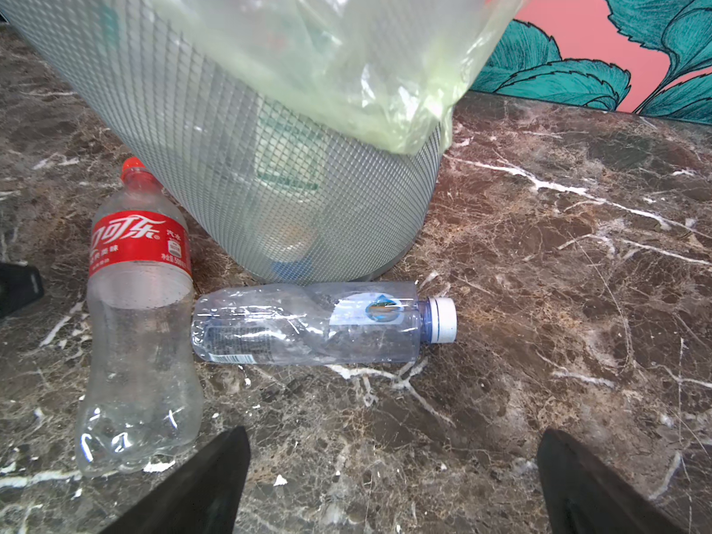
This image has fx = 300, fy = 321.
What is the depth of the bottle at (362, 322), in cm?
20.3
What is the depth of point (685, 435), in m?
0.22
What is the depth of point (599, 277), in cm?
28.1
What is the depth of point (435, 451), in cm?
21.3
